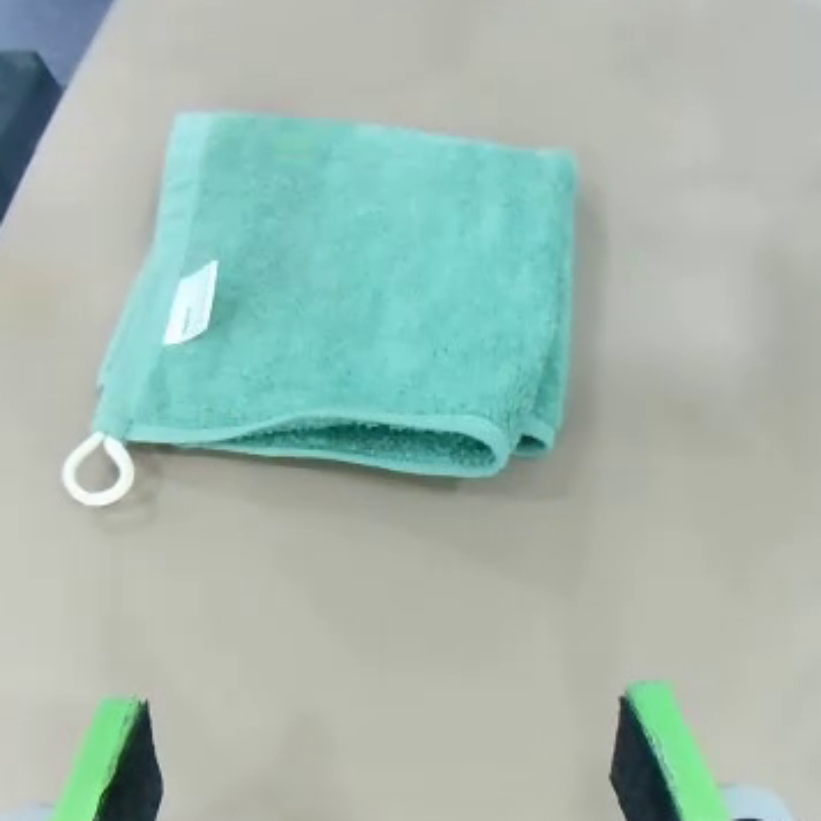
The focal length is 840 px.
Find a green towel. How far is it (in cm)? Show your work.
Location: (383, 312)
Endpoints: (141, 271), (568, 318)
Span in the image = sqrt((568 - 141)^2 + (318 - 271)^2) = 430 px
Real span: about 20.0 cm
Depth = focal length * real span / span in the image = 840 * 20.0 / 430 = 39.1 cm
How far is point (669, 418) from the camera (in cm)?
34.3
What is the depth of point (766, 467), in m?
0.333
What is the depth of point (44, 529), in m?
0.331
